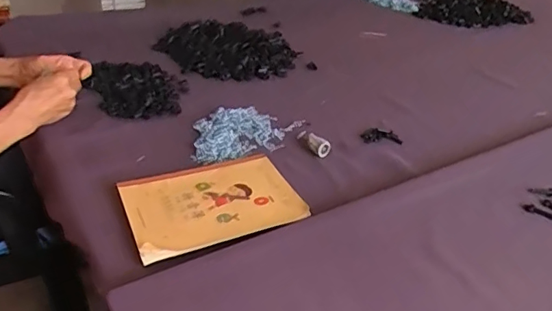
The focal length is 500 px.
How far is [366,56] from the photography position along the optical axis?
3.840 ft

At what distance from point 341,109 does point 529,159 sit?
330 millimetres

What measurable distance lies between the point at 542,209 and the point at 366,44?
703 mm

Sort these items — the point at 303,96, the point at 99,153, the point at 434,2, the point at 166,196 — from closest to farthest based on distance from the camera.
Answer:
the point at 166,196 < the point at 99,153 < the point at 303,96 < the point at 434,2

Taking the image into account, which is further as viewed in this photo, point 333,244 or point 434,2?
point 434,2

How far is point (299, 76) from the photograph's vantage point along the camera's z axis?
1033 millimetres

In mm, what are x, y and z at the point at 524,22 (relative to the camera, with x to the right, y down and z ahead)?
(690, -369, 1396)

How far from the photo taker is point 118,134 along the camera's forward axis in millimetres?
777

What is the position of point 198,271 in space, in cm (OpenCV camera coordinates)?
(-8.1, 12.1, 52.6)

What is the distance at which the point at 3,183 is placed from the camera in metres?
0.73

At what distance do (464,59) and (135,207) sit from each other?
0.85 metres

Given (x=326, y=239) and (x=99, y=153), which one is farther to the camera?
(x=99, y=153)

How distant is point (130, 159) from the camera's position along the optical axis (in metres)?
0.73

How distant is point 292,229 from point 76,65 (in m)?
0.51

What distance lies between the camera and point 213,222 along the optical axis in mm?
614

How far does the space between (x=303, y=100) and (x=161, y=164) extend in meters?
0.32

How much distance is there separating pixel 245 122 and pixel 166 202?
242 mm

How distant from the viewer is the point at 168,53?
3.515 feet

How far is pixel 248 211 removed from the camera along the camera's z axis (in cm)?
63.3

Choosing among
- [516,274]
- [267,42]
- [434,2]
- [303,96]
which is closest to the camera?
[516,274]

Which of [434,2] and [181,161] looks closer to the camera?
[181,161]

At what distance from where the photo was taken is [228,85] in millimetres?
967

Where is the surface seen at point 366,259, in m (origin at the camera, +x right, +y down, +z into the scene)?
(0.101, 0.116, 0.560)
